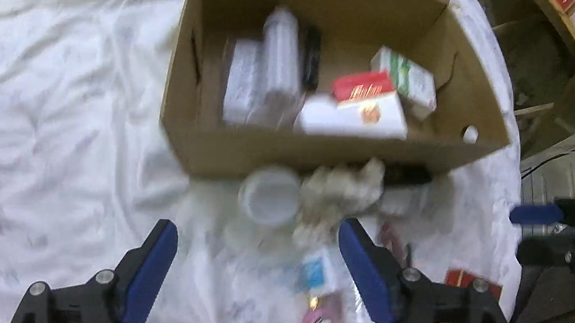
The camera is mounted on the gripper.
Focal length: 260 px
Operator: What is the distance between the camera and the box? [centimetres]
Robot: Roughly 13.8 centimeters.
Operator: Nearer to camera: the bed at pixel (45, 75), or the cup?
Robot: The cup.
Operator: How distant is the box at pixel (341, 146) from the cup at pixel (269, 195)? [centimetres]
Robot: Roughly 5.4 centimeters.
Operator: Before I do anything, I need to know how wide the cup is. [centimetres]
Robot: Roughly 3.9 centimeters.
